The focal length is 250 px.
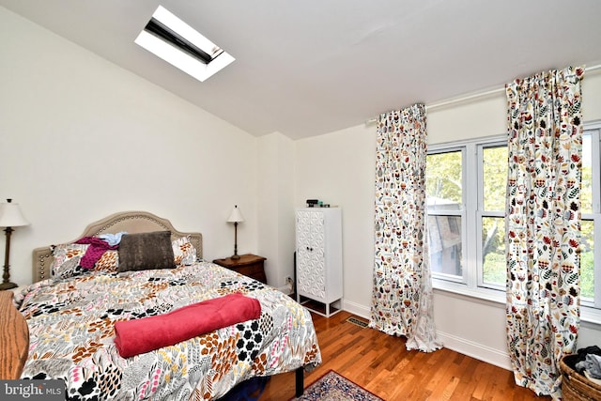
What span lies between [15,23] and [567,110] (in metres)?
4.60

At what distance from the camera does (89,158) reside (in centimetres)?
261

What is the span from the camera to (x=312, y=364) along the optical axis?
5.88ft

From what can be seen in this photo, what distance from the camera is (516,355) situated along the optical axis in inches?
78.4

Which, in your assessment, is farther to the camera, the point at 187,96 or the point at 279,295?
the point at 187,96

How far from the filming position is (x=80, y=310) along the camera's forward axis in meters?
1.59

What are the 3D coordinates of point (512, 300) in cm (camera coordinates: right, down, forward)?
(168, 80, 200)

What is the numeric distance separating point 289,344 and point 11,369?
1.28m

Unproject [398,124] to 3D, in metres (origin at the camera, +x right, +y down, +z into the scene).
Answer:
(1.04, -0.80, 2.66)

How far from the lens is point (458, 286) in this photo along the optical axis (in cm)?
242

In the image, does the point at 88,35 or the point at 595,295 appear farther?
the point at 88,35

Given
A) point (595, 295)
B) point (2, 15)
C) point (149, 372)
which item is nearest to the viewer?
point (149, 372)

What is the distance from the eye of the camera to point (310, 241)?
3182mm

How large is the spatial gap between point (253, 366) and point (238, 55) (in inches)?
95.4

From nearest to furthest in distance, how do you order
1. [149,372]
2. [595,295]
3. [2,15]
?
[149,372] → [595,295] → [2,15]

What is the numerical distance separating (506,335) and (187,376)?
2415 mm

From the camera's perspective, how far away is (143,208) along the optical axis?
295 centimetres

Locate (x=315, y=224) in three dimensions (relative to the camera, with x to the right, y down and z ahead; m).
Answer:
(0.19, 0.30, 3.12)

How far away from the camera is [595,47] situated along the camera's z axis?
1638 millimetres

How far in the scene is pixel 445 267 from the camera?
2.55 m

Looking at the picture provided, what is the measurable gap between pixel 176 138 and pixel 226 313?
2.56 metres

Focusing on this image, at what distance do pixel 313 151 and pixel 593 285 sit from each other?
118 inches

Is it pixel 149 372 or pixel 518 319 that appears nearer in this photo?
pixel 149 372
